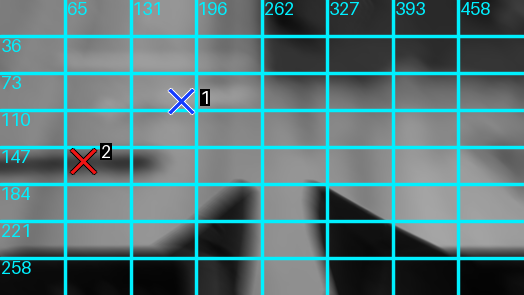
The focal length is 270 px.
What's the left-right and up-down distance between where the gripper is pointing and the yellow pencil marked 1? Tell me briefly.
Roughly 0.080 m to the left and 0.013 m up.

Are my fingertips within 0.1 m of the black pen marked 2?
Nope.

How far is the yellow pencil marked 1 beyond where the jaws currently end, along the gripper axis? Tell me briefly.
0.137 m in the pointing direction.

